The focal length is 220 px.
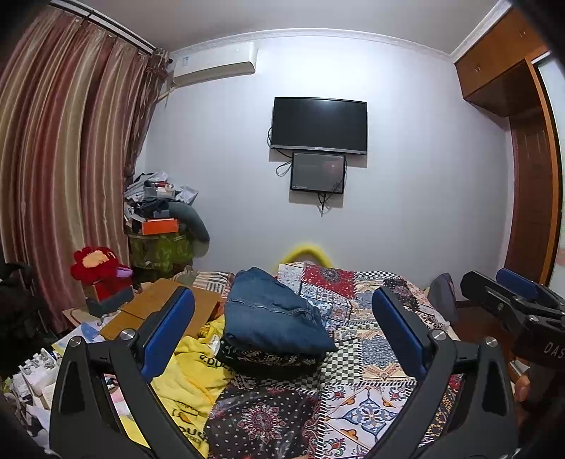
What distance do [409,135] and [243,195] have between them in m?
1.414

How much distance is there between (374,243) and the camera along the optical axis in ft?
5.127

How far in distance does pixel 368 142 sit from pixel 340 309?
1.255 meters

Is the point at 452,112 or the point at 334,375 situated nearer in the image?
the point at 334,375

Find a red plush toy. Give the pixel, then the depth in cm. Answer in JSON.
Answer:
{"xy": [103, 271], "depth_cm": 74.3}

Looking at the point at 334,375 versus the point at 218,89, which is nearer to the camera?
the point at 334,375

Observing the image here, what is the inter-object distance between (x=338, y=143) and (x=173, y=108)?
155.7cm

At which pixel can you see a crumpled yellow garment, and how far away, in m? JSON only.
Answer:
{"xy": [190, 385], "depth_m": 0.343}

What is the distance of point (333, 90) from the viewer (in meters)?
1.420

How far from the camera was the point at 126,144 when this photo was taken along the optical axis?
1.427 m

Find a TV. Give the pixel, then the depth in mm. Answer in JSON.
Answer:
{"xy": [320, 125], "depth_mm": 1430}

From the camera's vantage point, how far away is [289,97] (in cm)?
143.4

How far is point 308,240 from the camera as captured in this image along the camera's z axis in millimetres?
1645

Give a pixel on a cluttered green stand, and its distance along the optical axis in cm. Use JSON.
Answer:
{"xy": [162, 247], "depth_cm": 137.4}

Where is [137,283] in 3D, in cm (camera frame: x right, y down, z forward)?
(-122.5, 46.8, 148.7)

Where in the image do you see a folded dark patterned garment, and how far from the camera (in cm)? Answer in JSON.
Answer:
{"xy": [275, 362], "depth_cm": 39.4}

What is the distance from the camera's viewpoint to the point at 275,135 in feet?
4.908

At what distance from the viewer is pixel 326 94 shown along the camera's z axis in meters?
1.436

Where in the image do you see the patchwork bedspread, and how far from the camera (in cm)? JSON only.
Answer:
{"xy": [367, 349], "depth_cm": 48.4}

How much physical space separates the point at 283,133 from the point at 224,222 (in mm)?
845

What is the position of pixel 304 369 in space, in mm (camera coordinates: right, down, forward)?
(51, 331, 426)

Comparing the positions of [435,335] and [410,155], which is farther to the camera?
[410,155]

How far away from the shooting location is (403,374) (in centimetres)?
36.5
